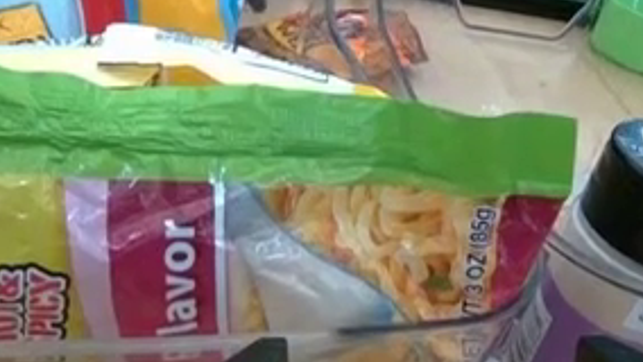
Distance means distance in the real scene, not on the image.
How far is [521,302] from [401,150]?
0.127ft

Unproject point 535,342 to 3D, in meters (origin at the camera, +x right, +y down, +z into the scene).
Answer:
(0.062, 0.046, 0.204)

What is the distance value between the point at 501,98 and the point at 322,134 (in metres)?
0.39

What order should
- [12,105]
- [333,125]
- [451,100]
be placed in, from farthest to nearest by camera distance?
[451,100] > [333,125] > [12,105]

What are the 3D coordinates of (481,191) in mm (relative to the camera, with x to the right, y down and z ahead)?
(29, 2, 129)

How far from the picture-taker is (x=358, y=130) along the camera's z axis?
124 mm

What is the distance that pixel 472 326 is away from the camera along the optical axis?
0.13 meters

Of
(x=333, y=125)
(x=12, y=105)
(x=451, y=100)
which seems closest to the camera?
(x=12, y=105)

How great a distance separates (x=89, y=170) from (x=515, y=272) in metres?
0.08

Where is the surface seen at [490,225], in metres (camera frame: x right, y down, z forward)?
(0.031, 0.008, 0.131)

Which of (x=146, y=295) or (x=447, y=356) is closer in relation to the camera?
(x=146, y=295)

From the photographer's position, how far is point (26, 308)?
0.10 m

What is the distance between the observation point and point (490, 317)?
0.428 feet

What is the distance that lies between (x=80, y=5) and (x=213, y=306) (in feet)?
0.56

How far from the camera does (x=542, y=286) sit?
201mm

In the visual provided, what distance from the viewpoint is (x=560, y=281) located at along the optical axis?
0.635 ft

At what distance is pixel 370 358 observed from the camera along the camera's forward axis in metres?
0.13

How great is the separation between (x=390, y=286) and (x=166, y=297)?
41 millimetres

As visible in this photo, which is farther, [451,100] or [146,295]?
[451,100]

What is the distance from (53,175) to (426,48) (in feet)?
1.51

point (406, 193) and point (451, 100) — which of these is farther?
point (451, 100)

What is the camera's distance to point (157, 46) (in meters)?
0.18

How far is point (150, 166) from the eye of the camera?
0.11 metres
